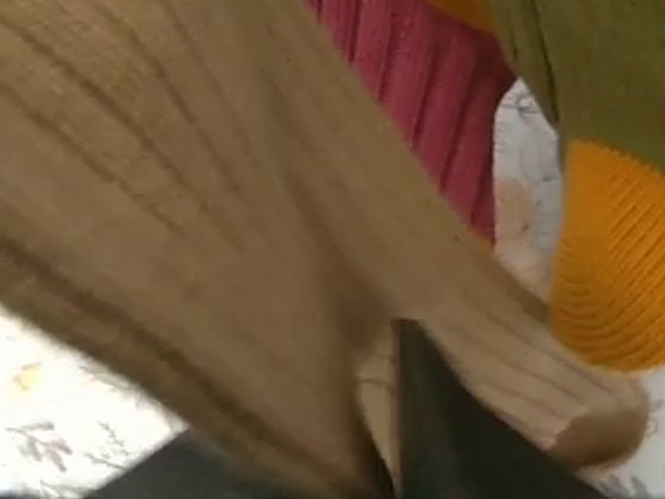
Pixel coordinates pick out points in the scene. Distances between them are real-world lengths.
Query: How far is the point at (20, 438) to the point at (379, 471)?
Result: Roughly 11.7 inches
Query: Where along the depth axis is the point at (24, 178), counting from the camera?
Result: Roughly 2.6 inches
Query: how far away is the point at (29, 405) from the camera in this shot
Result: Roughly 15.0 inches
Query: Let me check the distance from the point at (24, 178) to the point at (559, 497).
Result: Roughly 2.0 inches
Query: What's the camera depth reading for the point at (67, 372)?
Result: Roughly 15.0 inches
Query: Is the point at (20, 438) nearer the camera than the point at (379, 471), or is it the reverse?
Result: The point at (379, 471)
